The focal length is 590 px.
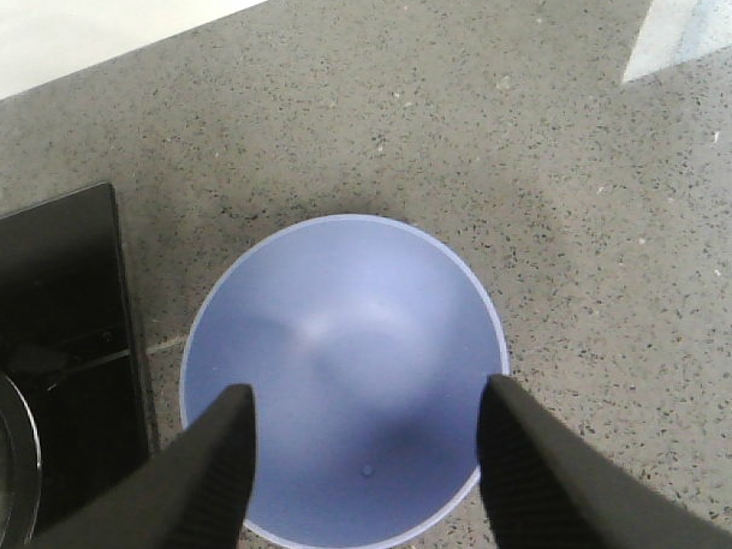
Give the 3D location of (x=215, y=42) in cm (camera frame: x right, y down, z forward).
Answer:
(-11.2, -17.2, 43.8)

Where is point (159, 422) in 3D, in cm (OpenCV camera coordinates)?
(-12.1, 8.7, 35.0)

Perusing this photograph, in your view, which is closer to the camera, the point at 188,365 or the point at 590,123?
the point at 188,365

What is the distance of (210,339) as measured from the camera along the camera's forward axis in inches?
11.53

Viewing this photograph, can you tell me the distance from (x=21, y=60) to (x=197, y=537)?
464mm

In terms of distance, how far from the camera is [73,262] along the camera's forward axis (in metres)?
0.39

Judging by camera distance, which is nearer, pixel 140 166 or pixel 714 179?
pixel 714 179

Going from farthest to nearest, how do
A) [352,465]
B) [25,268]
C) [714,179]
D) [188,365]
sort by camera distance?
[25,268]
[714,179]
[352,465]
[188,365]

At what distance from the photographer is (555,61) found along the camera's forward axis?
382 millimetres

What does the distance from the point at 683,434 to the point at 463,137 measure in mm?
209

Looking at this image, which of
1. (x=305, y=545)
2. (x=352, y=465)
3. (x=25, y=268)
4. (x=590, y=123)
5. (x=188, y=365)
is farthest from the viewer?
(x=25, y=268)

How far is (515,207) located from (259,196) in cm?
16.4

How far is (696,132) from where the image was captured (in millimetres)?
349

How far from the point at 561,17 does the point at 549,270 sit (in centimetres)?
18.1

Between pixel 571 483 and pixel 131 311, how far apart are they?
34.5 cm

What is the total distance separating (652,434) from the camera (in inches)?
11.80

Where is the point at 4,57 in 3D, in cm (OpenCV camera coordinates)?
(-26.1, -15.7, 42.7)

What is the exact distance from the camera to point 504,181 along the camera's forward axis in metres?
0.36

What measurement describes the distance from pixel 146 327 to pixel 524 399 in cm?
31.7

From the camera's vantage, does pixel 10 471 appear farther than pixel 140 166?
No

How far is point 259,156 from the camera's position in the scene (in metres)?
0.40

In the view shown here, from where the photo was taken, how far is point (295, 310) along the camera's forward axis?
33.1cm

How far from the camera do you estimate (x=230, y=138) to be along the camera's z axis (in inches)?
16.03
